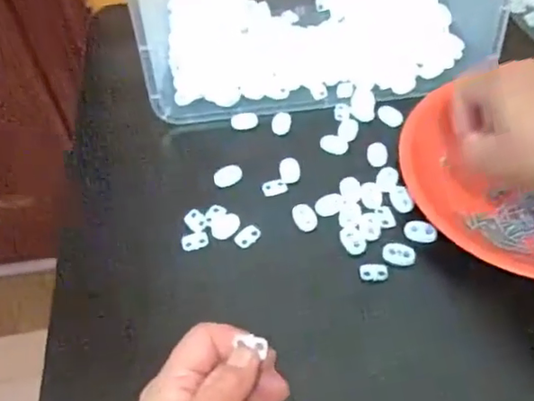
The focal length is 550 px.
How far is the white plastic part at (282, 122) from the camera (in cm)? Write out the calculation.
Opposite edges: (281, 112), (281, 135)
Actual size ≈ 2.0 cm
Size in the image = 135 - 112 = 23 px
Distance from the camera = focal length * actual size / size in the image = 550 * 2.0 / 23 = 47.8 cm
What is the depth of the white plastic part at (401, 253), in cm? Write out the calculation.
Opposite edges: (382, 254), (415, 254)
Actual size ≈ 2.4 cm
Size in the image = 415 - 382 = 33 px
Distance from the camera = focal length * actual size / size in the image = 550 * 2.4 / 33 = 40.0 cm
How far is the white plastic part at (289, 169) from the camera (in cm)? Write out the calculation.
Opposite edges: (289, 157), (289, 184)
Actual size ≈ 2.1 cm
Size in the image = 184 - 157 = 27 px
Distance from the camera = focal length * actual size / size in the image = 550 * 2.1 / 27 = 42.8 cm
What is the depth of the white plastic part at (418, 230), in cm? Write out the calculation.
Opposite edges: (403, 227), (437, 236)
Actual size ≈ 2.5 cm
Size in the image = sqrt((437 - 403)^2 + (236 - 227)^2) = 35 px
Distance from the camera = focal length * actual size / size in the image = 550 * 2.5 / 35 = 39.3 cm
